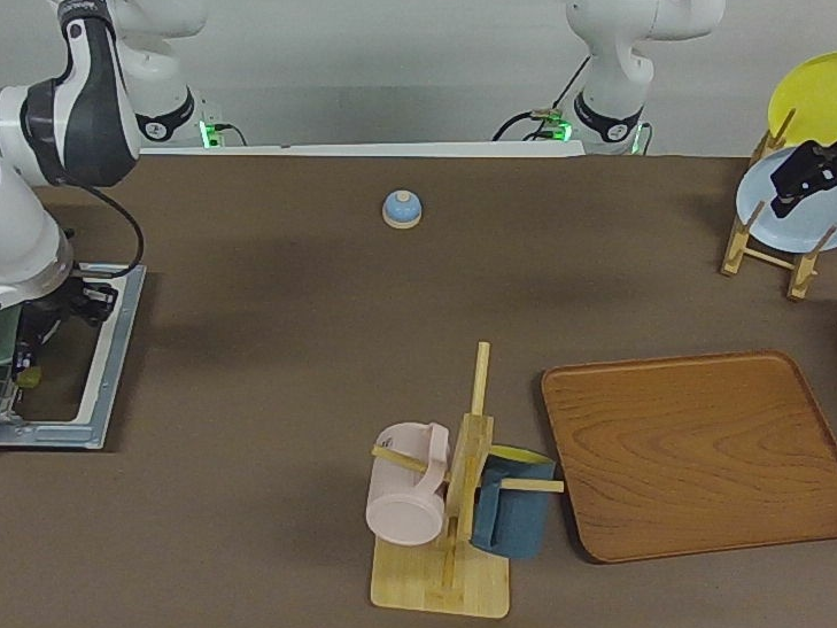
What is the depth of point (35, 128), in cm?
63.3
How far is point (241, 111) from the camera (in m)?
1.943
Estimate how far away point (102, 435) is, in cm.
89.9
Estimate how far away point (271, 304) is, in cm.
105.6
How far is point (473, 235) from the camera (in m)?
1.141
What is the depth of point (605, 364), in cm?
99.6
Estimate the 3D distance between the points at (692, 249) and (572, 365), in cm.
31.8
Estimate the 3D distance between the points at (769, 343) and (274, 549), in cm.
75.2
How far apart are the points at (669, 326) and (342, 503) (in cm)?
54.4
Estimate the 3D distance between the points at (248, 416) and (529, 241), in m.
0.522
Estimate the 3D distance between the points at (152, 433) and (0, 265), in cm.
36.5
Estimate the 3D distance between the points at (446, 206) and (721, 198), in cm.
46.7
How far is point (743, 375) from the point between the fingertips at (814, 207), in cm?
31.0
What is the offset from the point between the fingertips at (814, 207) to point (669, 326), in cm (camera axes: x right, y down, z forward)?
-4.4, 14.3, 27.7
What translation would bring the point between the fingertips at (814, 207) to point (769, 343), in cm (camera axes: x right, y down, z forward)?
9.4, 16.7, 26.1
